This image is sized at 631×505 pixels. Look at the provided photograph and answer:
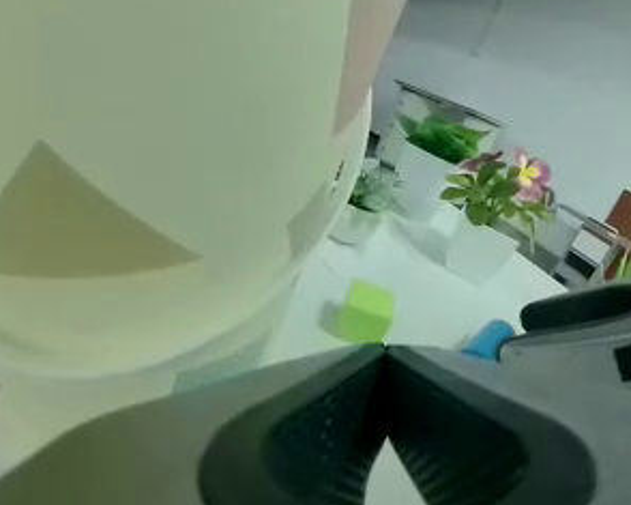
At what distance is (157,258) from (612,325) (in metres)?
0.202

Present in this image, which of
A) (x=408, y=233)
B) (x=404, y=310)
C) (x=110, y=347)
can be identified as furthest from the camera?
(x=408, y=233)

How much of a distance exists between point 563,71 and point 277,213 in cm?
264.3

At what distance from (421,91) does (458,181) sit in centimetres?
242.4

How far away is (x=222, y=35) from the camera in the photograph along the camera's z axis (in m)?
0.049

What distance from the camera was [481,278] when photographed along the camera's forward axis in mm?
326

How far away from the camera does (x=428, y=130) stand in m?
0.385

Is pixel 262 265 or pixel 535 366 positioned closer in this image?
pixel 262 265

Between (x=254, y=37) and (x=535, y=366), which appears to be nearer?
(x=254, y=37)

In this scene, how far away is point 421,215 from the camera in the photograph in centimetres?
42.7

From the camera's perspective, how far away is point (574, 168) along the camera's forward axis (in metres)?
1.705

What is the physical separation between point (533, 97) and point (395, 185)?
241.4 centimetres

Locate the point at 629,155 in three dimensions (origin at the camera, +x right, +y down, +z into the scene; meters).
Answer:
(1.966, -0.530, 1.391)

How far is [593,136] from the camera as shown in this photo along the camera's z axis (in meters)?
1.560

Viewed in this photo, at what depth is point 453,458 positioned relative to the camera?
0.074 metres

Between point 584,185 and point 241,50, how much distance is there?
2436 mm

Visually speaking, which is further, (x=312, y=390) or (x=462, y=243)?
(x=462, y=243)

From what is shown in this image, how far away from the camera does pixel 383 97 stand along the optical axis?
3.101m

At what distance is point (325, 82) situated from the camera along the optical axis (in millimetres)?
71

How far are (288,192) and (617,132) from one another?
2.452m

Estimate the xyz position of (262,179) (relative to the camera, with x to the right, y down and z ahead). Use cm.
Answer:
(-1.3, -1.7, 7.6)

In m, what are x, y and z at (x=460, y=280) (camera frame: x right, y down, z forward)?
(0.153, 0.034, 0.329)

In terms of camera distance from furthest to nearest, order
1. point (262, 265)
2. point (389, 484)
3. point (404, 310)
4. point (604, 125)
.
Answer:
1. point (604, 125)
2. point (404, 310)
3. point (389, 484)
4. point (262, 265)
